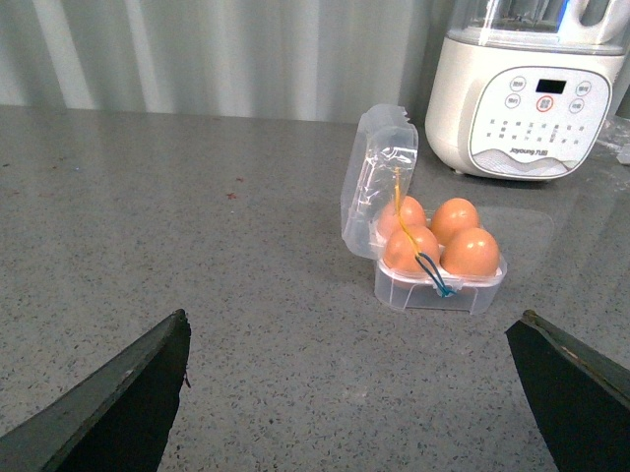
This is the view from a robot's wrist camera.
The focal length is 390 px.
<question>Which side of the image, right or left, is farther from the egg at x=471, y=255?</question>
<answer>Left</answer>
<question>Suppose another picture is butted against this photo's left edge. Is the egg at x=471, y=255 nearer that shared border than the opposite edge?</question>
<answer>No</answer>
